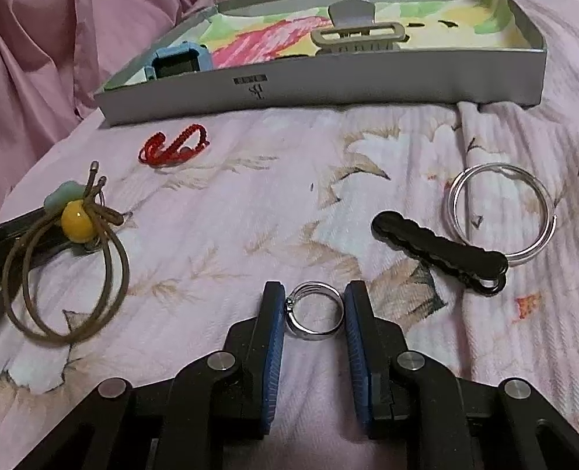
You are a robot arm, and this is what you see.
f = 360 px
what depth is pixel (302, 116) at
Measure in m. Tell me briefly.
Roughly 0.194 meters from the viewpoint.
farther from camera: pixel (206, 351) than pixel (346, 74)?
No.
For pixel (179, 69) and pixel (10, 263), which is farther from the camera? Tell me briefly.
I'd go with pixel (179, 69).
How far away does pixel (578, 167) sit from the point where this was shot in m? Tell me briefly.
It's roughly 0.115 meters from the lens.
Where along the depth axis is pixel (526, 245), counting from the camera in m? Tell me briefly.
Maybe 0.112 meters.
